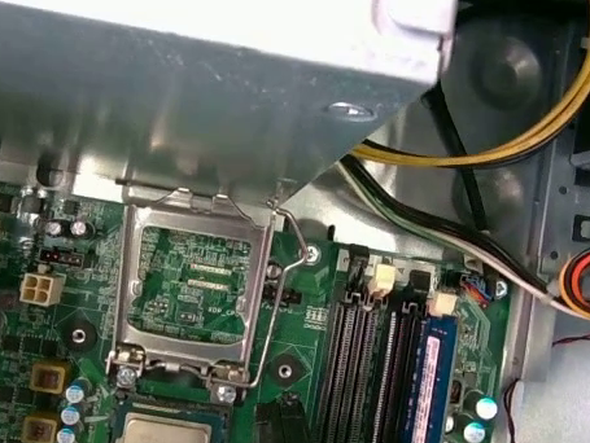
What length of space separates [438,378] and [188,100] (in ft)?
0.435

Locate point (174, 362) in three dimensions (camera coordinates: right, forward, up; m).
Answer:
(-0.042, 0.176, -0.049)

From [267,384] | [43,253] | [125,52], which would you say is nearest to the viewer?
[125,52]

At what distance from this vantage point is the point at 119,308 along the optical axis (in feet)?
0.552

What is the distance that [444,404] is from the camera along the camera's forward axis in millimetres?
162

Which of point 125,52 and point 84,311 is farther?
point 84,311

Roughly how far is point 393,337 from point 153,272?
9.0cm

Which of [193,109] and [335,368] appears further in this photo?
[335,368]

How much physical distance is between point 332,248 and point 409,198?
3.9 cm

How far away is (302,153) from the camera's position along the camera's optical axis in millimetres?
91

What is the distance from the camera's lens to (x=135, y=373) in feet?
0.588

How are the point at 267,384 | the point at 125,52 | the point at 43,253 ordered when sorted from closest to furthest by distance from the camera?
1. the point at 125,52
2. the point at 43,253
3. the point at 267,384

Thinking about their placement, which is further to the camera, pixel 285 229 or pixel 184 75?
pixel 285 229

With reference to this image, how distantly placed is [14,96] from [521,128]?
0.196 meters

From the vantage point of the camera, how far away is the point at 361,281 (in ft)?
0.597

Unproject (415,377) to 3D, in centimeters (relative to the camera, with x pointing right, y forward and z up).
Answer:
(4.2, 18.5, -5.5)

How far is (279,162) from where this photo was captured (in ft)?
0.334

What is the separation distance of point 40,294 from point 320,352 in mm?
102

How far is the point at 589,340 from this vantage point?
21.9cm

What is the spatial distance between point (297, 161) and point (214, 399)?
0.117m

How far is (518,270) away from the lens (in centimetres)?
19.1

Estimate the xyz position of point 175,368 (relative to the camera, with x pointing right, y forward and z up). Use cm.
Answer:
(-4.1, 17.5, -5.1)

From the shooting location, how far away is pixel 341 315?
0.186 meters
